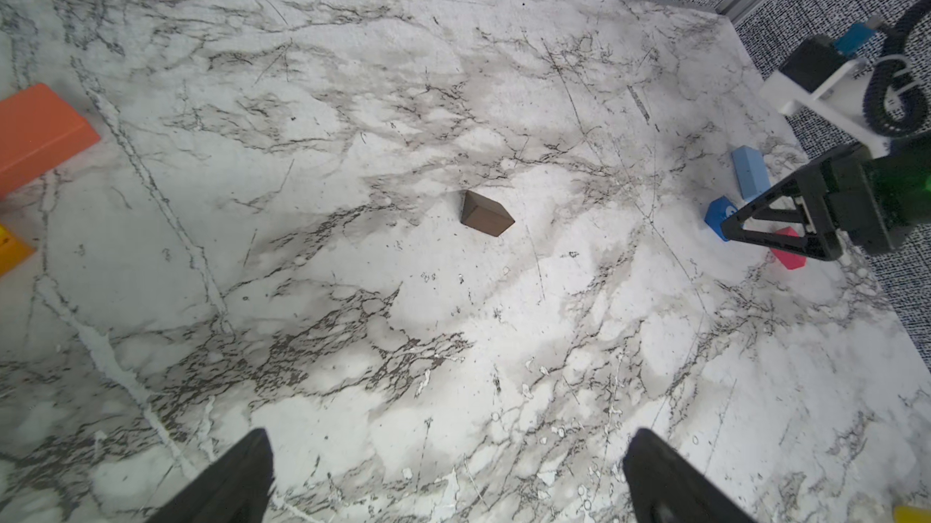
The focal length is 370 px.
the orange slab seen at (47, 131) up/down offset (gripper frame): Up 5.3 cm.
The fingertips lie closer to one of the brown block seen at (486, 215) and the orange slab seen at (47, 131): the brown block.
